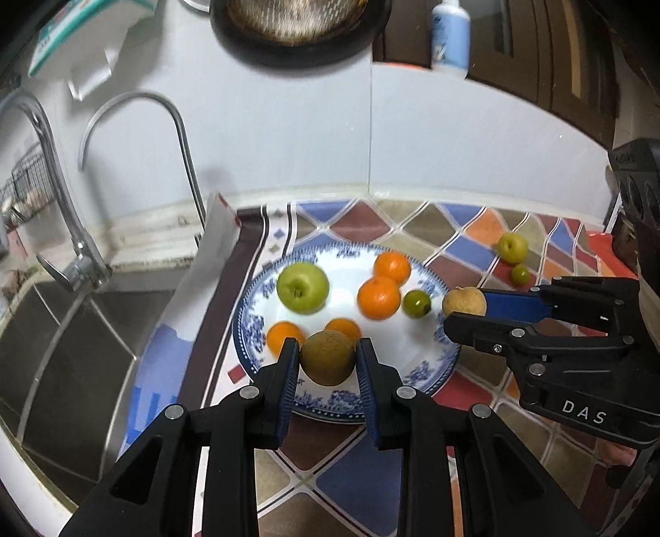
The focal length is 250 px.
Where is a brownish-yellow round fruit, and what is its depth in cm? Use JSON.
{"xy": [328, 353], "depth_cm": 10.6}
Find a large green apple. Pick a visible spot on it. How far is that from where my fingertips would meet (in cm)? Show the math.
Where the fingertips would meet: pixel (326, 347), depth ≈ 13.1 cm
Large green apple: pixel (303, 286), depth ≈ 22.4 cm
Ahead = object depth − fingertip depth = 22.4 − 13.1 = 9.3 cm
Right of the fingertips ≈ -2.0 cm
Down from the fingertips ≈ -3.0 cm
Distance = √(ahead² + right² + down²) = √(9.3² + (-2.0)² + (-3.0)²) = 10.0 cm
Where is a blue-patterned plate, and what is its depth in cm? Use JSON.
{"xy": [418, 347], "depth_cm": 20.8}
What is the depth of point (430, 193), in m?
0.363
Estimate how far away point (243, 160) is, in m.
0.325
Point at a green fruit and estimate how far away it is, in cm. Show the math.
Pixel: (416, 300)
Edge pixels: (417, 289), (417, 318)
Apparent span = 318 − 289 = 29 px
Real span ≈ 2.8 cm
Distance = focal length × real span ÷ apparent span = 250 × 2.8 ÷ 29 = 24.1 cm
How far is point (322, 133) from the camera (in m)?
0.306
